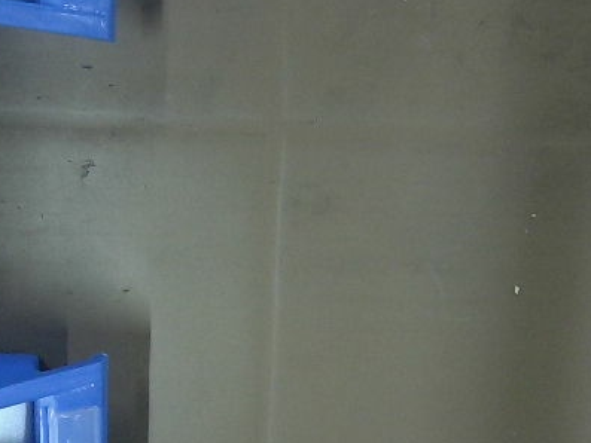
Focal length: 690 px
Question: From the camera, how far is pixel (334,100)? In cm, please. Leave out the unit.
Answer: 43

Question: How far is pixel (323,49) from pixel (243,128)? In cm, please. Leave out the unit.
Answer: 7

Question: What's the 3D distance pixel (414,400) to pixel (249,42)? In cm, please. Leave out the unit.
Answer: 26

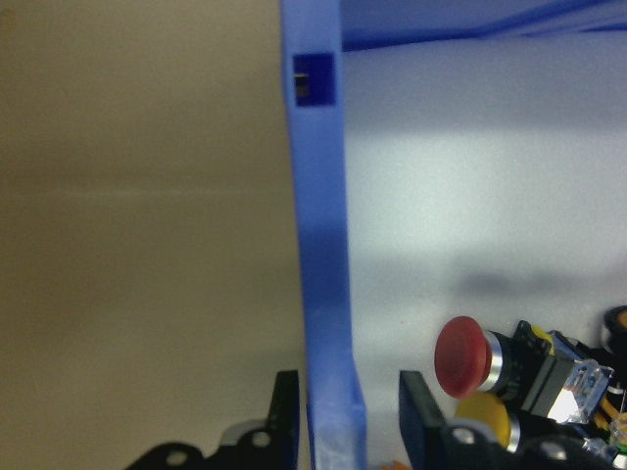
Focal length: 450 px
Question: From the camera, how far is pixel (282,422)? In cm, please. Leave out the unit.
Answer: 12

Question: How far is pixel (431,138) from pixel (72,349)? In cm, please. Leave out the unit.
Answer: 22

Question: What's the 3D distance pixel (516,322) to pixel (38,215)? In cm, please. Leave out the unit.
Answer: 27

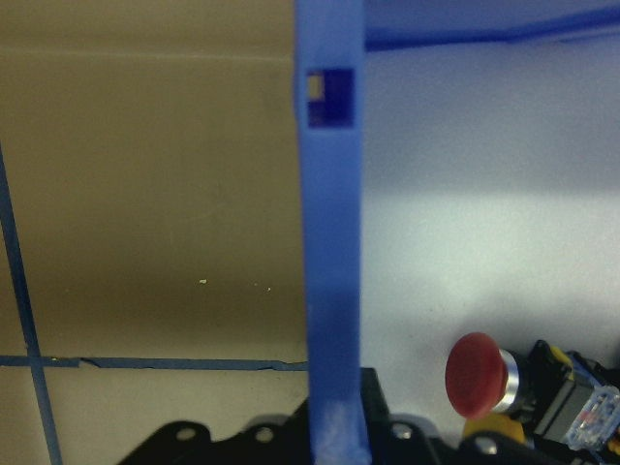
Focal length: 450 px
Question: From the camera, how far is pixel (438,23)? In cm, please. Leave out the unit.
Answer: 28

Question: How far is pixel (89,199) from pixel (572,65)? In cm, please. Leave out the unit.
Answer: 34

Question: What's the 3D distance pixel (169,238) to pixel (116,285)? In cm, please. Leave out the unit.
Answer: 6

